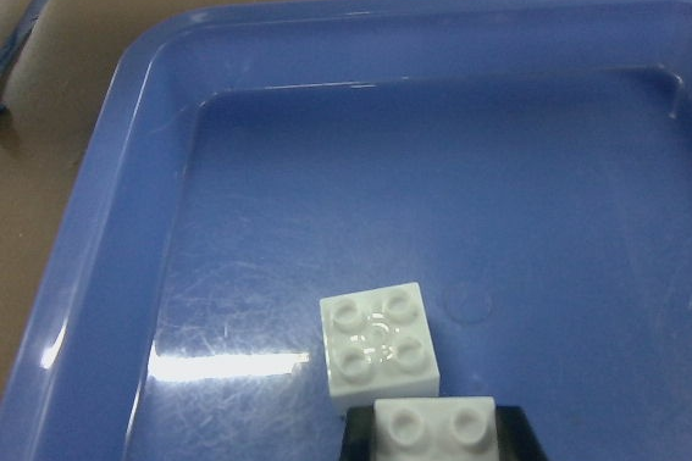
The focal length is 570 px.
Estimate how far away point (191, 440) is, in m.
0.17
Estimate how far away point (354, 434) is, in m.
0.14
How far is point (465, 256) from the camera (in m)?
0.21
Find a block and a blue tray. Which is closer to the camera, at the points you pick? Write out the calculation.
Block: pixel (381, 356), depth ≈ 16.7 cm
Blue tray: pixel (554, 155), depth ≈ 23.4 cm
Comparison: 16.7 < 23.4
Closer: block
